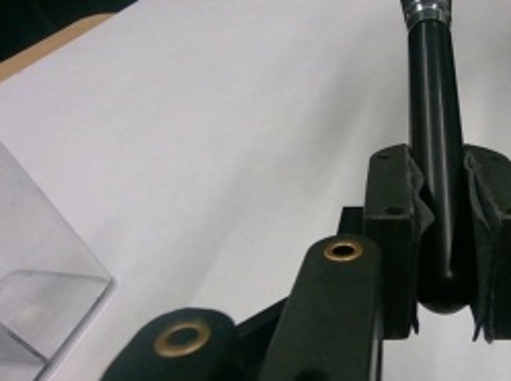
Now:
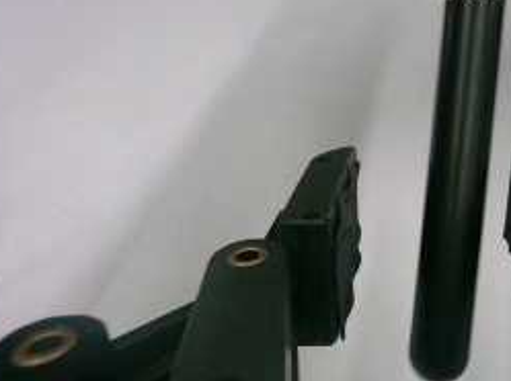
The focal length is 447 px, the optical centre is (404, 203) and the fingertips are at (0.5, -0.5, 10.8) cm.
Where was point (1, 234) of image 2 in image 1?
[120, 244]
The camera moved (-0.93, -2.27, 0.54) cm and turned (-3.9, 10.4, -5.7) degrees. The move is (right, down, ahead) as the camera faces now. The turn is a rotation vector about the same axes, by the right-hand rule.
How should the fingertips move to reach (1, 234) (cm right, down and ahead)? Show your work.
In image 1: (120, 244)
Lens distortion: small
Corrected for the turn = (120, 244) rotated by (3.9, -10.4, 5.7) degrees = (-11, 180)
Parallax in y = 180 - 234 = -54 px
Pixels from centre = 180 - 203 = -23 px
Depth = (focal length * move down - pixels from centre * move ahead) / parallax = (447 * (-2.27) - (-23) * 0.54) / (-54) = (-1014.69 - (-12.42)) / (-54) = -1002.27 / (-54) = 18.6 cm
Right of the camera ≈ -17.0 cm
Down from the camera ≈ 1.3 cm
Offset = (right, down, depth) - fingertips = (-17.0, 1.3, 18.6) - (0.5, -0.5, 10.8) = (-17.5, 1.8, 7.8) cm
Between the fingers? no
